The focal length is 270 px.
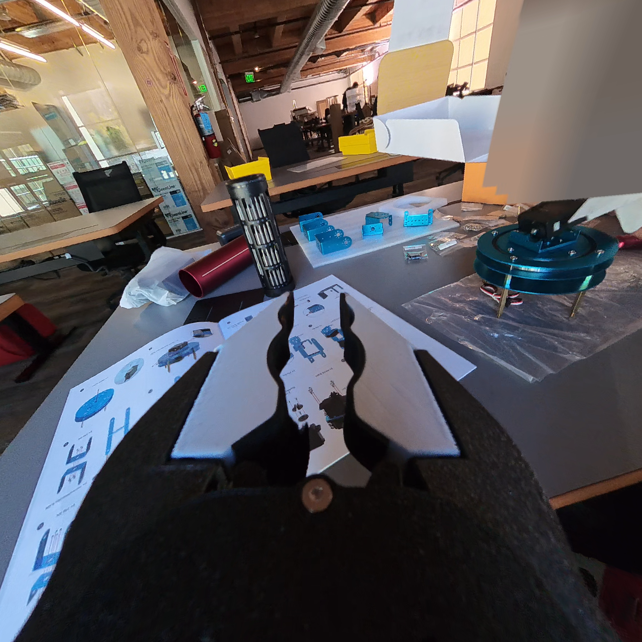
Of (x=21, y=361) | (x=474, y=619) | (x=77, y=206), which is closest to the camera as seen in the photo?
(x=474, y=619)

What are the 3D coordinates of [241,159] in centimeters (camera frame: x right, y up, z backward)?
(-124.3, 251.9, -419.7)

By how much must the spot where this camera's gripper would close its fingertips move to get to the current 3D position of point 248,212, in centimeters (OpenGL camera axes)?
(-10.2, 13.8, -22.7)

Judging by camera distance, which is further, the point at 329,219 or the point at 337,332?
the point at 329,219

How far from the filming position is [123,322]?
0.49m

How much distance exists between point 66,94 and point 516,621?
4886 mm

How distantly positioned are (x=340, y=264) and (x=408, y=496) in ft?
1.58

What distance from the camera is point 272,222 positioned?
1.315ft

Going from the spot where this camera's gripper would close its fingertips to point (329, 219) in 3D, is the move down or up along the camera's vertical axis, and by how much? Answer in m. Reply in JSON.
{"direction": "up", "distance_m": 0.261}

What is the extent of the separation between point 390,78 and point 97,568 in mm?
1594

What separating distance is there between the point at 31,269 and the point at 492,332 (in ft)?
6.30

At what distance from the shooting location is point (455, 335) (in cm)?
30.9

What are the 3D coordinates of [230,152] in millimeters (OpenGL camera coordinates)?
(-1387, 2591, -4146)

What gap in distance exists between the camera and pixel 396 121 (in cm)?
70.4

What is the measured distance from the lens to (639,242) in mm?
382

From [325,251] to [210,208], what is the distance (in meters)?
0.98

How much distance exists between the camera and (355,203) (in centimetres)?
351.7

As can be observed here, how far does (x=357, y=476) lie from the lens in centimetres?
21.0

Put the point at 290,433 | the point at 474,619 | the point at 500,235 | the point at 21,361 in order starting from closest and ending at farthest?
the point at 474,619
the point at 290,433
the point at 500,235
the point at 21,361

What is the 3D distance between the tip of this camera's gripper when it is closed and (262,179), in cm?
29.4

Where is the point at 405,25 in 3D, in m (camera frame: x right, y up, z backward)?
(0.328, 1.150, -1.048)

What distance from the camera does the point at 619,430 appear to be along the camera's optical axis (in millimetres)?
202

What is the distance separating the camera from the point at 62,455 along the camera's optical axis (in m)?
0.28

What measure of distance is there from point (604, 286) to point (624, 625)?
0.32 m

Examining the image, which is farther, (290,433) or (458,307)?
(458,307)

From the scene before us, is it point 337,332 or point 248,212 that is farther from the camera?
point 248,212

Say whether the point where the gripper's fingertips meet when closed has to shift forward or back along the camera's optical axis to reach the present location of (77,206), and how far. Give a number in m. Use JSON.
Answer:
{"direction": "forward", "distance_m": 3.394}
